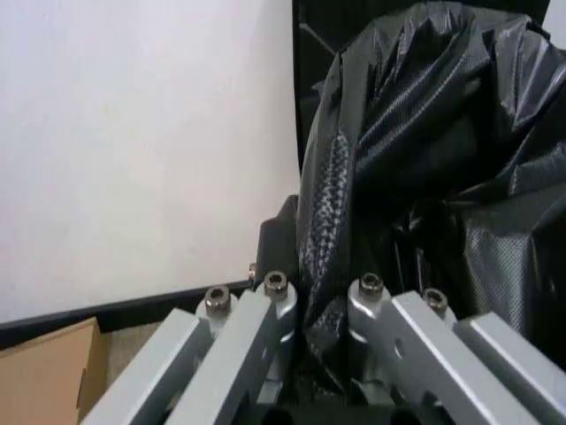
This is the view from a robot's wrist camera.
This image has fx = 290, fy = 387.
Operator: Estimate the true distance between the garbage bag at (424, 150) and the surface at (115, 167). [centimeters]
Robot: 39.7 centimeters.
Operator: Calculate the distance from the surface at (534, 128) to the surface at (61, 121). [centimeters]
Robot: 46.5 centimeters.
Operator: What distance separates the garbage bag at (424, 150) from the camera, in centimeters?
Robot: 14.3 centimeters.
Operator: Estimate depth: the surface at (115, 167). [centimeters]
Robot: 39.8 centimeters.
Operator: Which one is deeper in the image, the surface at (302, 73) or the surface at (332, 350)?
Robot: The surface at (302, 73).
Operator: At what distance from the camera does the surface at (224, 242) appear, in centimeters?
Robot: 47.8 centimeters.
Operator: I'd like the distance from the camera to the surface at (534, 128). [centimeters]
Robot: 13.7 centimeters.
